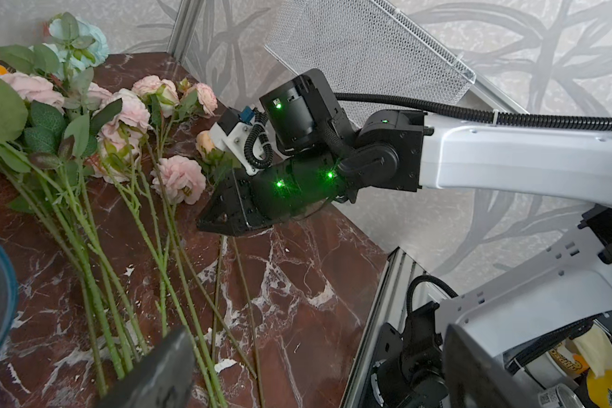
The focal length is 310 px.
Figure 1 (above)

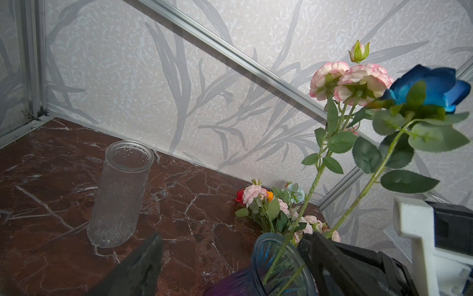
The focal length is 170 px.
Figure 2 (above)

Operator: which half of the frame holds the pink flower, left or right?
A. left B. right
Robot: B
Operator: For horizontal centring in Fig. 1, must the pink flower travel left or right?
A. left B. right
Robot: B
